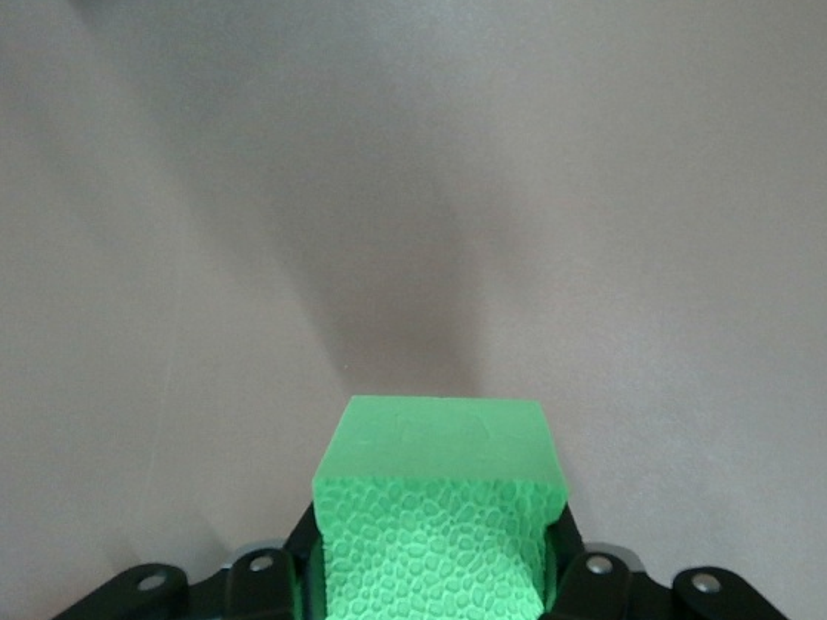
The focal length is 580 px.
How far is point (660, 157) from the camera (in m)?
0.245
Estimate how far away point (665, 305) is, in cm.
25.6
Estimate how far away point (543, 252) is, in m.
0.255
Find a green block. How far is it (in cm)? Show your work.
Location: (438, 494)
Edges: (321, 531), (545, 531)
Size in the image = 545 - 321 = 224 px
Real size ≈ 5.1 cm
Depth = focal length × real size / size in the image = 580 × 5.1 / 224 = 13.2 cm
